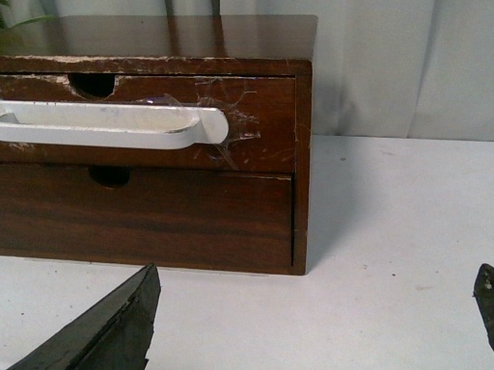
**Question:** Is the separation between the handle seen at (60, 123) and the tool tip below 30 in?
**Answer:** Yes.

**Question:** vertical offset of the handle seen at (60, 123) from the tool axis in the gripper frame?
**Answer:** 1.5 in down.

